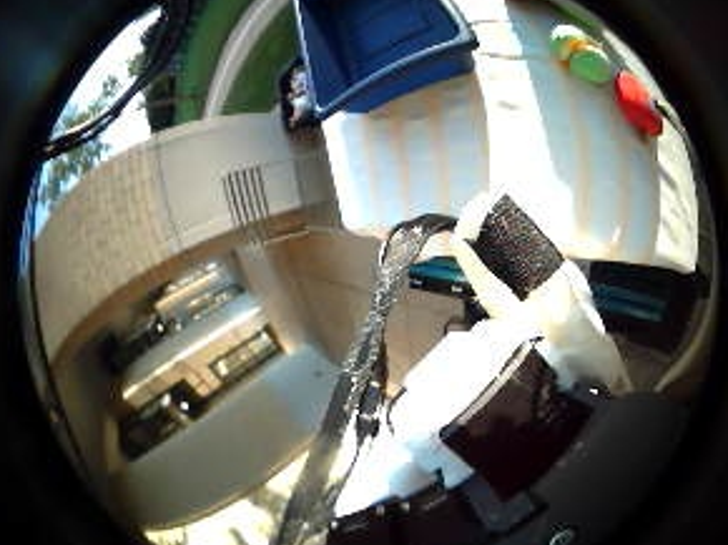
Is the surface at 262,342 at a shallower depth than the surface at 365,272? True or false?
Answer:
False
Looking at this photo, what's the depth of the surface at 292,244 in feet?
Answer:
8.2ft from the camera.
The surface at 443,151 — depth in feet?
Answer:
Around 0.8ft.
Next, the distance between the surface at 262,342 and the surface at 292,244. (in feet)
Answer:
It comes to 9.7ft.
